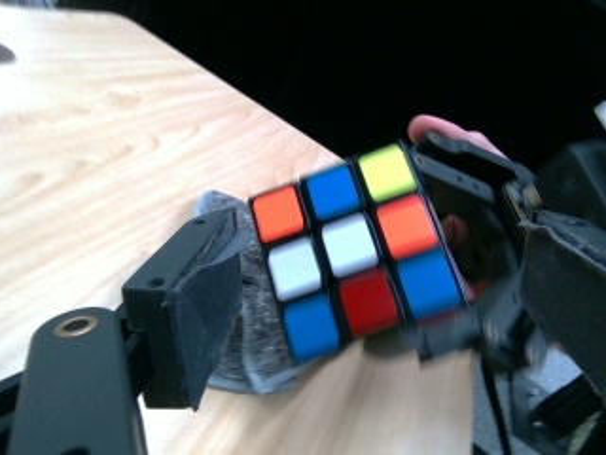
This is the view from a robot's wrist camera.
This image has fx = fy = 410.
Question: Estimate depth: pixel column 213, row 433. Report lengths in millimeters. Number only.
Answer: 213

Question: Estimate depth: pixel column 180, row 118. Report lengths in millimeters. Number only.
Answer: 449

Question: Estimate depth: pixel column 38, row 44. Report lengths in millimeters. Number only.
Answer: 440

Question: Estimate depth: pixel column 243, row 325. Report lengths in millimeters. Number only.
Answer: 223

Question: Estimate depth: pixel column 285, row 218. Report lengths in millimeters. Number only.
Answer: 136

